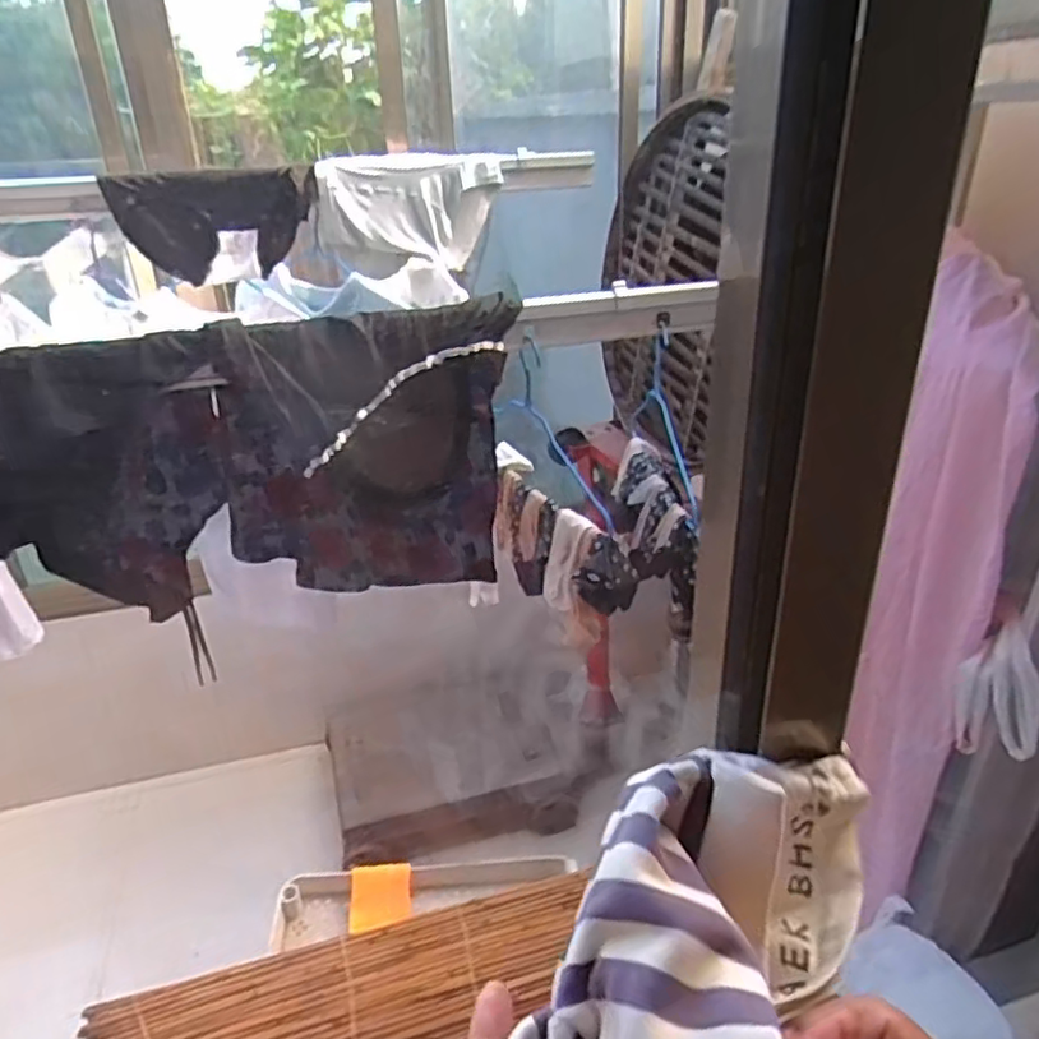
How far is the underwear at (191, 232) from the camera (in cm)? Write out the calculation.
Edge pixels: (105, 204), (316, 190)
Actual size ≈ 37.5 cm
Size in the image = √((316 - 105)² + (204 - 190)²) = 211 px
Focal length ≈ 780 px
Distance from the camera = focal length × actual size / size in the image = 780 × 37.5 / 211 = 138.6 cm
